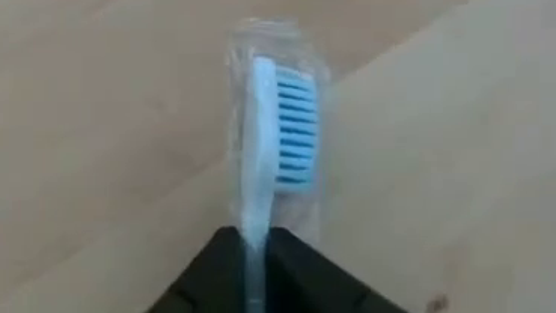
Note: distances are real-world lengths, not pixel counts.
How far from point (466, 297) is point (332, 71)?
0.059m

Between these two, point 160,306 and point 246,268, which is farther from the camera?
point 246,268

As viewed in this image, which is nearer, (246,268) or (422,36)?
(246,268)

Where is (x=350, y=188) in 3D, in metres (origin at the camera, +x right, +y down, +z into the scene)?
(0.016, 0.007, 0.113)

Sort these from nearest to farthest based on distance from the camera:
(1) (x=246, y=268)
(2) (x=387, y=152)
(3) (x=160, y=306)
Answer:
(3) (x=160, y=306) < (1) (x=246, y=268) < (2) (x=387, y=152)

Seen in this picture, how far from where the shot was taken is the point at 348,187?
0.113m

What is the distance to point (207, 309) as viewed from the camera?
68mm

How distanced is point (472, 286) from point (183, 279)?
0.071m

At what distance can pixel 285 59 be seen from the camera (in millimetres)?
113

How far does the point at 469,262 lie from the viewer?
0.383 feet

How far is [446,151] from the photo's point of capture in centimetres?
11.9

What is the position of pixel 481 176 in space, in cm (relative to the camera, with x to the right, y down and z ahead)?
(4.6, 0.5, 12.0)

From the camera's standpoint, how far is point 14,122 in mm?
99

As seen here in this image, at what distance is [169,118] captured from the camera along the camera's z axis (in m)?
0.106

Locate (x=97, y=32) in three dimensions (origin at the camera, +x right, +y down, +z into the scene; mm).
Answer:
(-40, -28, 105)

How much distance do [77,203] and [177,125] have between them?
27 mm

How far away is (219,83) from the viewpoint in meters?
0.109

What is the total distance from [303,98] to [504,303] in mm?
65

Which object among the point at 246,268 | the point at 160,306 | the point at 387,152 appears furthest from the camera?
the point at 387,152

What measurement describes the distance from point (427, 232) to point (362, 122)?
2.9 cm

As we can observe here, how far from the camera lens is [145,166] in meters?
0.104

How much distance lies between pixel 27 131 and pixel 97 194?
0.81 inches
